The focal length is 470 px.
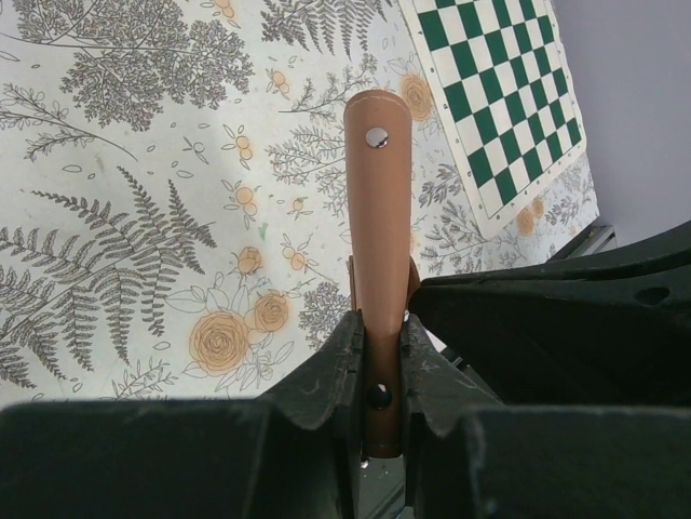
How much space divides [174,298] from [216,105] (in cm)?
12.9

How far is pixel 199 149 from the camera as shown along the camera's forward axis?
12.08 inches

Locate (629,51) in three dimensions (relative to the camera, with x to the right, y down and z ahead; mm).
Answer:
(408, -299, 628)

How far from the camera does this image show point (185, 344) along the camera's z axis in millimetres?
293

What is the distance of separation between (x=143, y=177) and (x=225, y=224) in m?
0.056

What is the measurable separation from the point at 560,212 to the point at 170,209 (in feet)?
1.712

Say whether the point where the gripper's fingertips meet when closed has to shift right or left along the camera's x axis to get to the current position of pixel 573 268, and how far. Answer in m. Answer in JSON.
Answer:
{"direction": "right", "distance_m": 0.064}

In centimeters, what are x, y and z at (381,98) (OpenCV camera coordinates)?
(1.1, -4.7, 13.7)

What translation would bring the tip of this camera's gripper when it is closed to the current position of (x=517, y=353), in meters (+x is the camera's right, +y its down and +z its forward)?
(0.046, 0.011, 0.001)

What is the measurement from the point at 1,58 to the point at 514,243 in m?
0.480

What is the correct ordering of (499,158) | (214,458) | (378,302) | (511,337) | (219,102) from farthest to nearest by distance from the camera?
(499,158) > (219,102) > (511,337) > (378,302) > (214,458)

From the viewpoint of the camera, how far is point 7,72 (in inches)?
9.75

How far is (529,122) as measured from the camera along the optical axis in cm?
57.9

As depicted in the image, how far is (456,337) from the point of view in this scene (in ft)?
0.529

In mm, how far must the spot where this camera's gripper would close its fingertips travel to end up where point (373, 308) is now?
24

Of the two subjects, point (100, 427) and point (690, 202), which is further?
point (690, 202)

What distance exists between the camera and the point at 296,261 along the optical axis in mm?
347

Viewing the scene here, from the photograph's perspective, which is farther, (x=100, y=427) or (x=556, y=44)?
(x=556, y=44)

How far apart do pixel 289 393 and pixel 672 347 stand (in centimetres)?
10.4

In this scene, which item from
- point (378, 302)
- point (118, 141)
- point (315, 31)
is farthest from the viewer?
point (315, 31)

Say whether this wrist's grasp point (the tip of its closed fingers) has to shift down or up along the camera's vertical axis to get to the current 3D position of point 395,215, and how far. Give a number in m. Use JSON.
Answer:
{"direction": "up", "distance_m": 0.033}

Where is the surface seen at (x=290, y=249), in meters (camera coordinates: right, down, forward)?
(-0.039, -0.007, 0.345)

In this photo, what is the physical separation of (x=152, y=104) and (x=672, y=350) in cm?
29.2

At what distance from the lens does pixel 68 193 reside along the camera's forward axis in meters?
0.260

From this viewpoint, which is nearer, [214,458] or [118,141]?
[214,458]

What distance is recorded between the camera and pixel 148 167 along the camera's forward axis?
0.287 metres

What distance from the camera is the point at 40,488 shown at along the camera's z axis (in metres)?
0.032
